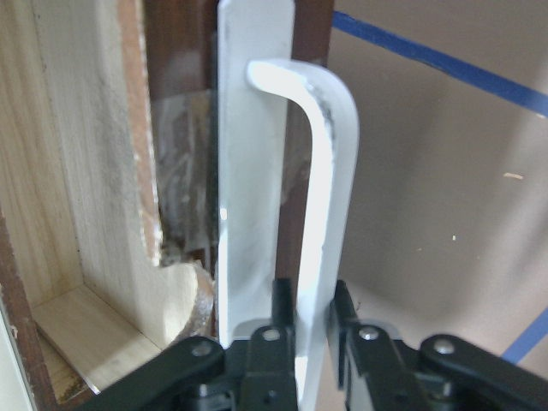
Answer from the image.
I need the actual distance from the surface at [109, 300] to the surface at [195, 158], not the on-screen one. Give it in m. 0.271
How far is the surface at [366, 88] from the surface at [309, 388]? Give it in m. 0.191
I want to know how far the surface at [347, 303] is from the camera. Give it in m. 0.133
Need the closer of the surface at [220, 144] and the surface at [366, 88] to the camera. surface at [220, 144]
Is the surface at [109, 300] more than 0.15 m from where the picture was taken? Yes.
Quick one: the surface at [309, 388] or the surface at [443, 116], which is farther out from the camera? surface at [443, 116]
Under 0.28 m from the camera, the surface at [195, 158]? Yes.
